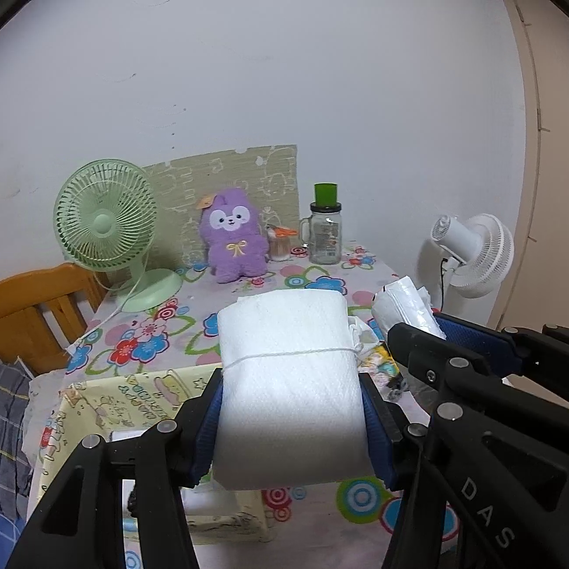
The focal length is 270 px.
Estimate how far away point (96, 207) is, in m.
0.350
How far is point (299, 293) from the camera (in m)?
0.123
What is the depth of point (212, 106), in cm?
49.0
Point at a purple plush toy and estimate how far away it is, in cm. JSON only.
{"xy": [230, 232], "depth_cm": 56.3}
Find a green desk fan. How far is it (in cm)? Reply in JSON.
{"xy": [106, 212], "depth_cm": 36.0}
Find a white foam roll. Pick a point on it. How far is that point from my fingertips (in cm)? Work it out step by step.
Where the fingertips would meet: pixel (289, 376), depth ≈ 13.1 cm
White foam roll: pixel (290, 417), depth ≈ 9.1 cm
Ahead = object depth − fingertip depth = 9.1 − 13.1 = -4.0 cm
Right of the fingertips ≈ 0.1 cm
Down from the fingertips ≈ 0.5 cm
Distance = √(ahead² + right² + down²) = √((-4.0)² + 0.1² + 0.5²) = 4.0 cm
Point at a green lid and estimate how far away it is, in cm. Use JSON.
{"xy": [324, 192], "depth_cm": 55.1}
